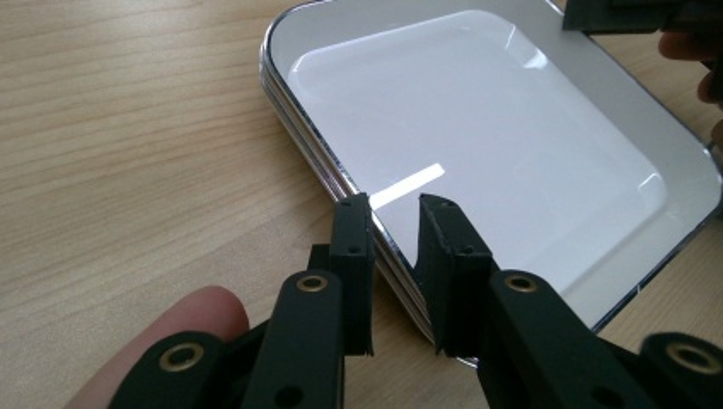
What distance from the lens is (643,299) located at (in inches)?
6.30

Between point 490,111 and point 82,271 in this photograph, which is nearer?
point 82,271

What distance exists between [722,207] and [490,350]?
6.92 inches

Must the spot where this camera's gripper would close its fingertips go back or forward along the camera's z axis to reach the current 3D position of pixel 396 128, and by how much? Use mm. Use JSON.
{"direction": "forward", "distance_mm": 50}

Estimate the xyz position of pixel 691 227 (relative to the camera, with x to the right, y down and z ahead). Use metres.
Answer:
(0.150, 0.010, 0.167)

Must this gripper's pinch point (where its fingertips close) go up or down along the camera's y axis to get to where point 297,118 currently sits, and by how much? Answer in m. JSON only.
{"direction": "up", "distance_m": 0.033}

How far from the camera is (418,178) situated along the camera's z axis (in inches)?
6.01

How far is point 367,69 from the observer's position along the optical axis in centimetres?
17.4

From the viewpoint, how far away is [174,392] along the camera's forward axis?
4.9cm

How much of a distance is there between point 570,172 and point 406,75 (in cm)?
9.2

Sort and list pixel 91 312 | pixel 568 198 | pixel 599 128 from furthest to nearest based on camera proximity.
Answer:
1. pixel 599 128
2. pixel 568 198
3. pixel 91 312

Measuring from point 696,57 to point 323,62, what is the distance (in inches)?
7.47

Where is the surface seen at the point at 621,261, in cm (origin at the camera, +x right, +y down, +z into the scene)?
(11.2, 2.4, 15.8)

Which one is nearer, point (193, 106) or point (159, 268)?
point (159, 268)

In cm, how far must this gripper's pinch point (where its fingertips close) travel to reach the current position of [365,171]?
4.2

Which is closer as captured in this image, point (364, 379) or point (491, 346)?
point (491, 346)

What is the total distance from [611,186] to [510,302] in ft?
0.50

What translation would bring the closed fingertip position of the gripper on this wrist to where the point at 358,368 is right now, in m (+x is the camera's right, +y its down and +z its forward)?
(-0.010, 0.044, 0.002)

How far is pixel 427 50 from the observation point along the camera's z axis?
0.623ft

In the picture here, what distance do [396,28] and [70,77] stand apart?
0.14 m

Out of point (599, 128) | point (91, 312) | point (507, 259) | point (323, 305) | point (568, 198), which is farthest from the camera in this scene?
point (599, 128)

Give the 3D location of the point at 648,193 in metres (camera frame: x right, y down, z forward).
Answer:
(0.143, -0.006, 0.183)

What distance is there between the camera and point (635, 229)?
17.0cm

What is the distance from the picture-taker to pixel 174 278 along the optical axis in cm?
11.3

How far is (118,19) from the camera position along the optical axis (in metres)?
0.16

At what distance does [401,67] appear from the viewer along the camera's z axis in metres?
0.18

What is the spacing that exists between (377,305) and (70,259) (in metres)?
0.10
